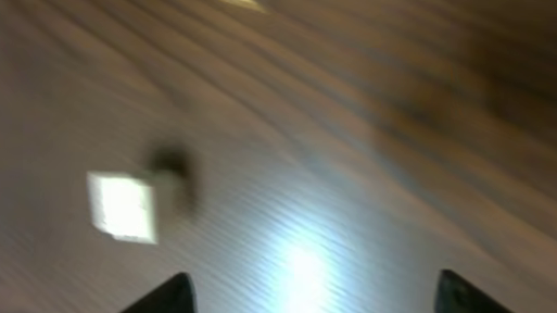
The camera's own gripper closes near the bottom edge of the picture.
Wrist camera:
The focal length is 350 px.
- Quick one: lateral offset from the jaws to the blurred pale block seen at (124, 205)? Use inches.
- Left: 3.7 inches.
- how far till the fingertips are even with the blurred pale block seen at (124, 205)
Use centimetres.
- 8.4 centimetres.
